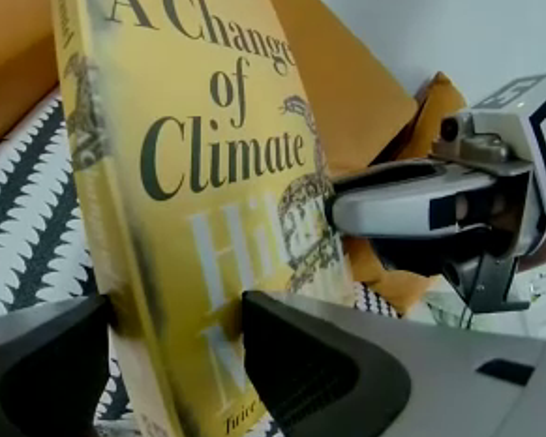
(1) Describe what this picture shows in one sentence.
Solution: A yellow book titled "A Change of Climate" is seen up close between dark gripper fingers, with another robotic gripper at the right and orange cushion-like shapes and black-and-white patterned fabric behind.
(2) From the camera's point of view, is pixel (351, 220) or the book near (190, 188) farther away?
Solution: My answer is pixel (351, 220).
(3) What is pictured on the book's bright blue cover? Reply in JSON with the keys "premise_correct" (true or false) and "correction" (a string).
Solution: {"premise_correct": false, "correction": "The book's cover is yellow, not bright blue."}
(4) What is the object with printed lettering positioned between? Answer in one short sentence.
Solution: The book is between the dark gripper fingers at the bottom of the photo.
